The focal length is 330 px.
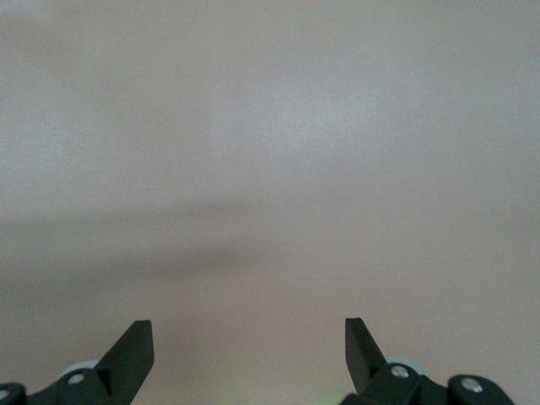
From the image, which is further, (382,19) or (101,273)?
(101,273)

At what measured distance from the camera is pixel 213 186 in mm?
620

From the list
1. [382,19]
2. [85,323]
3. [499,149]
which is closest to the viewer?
[382,19]

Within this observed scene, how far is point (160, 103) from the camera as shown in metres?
0.594

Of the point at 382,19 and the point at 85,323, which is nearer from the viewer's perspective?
the point at 382,19

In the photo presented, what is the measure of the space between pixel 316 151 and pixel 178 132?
0.851ft

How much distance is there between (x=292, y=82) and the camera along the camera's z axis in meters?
0.592

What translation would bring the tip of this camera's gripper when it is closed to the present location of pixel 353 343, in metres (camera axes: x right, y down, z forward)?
(0.044, -0.002, -0.030)

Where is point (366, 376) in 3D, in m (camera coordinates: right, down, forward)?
(0.034, 0.063, 0.117)

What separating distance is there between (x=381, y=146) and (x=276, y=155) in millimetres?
199

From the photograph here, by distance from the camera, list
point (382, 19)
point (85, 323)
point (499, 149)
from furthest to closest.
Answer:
1. point (85, 323)
2. point (499, 149)
3. point (382, 19)

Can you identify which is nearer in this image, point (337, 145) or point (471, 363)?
point (337, 145)

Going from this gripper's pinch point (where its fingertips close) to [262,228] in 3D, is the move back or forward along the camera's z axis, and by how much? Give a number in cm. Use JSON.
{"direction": "forward", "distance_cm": 47.0}

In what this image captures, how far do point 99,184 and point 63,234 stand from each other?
12.6cm

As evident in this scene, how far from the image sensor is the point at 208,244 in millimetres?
637

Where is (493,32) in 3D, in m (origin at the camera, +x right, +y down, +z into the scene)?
(0.399, -0.309, 0.583)

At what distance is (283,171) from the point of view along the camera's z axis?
0.618 m

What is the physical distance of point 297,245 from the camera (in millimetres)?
641

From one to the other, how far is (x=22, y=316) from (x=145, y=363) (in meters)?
0.693

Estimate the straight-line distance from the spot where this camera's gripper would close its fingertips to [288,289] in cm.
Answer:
50.6

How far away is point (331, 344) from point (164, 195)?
45.4cm

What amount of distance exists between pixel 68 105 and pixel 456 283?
2.710ft

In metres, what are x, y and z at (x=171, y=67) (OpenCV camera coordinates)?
(-0.180, -0.246, 0.584)

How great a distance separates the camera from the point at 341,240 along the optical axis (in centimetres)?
64.0

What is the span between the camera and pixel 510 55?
59.0cm

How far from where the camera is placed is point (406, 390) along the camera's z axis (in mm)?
95

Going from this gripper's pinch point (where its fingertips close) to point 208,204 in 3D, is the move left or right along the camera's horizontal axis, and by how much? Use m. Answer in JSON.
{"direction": "left", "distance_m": 0.110}
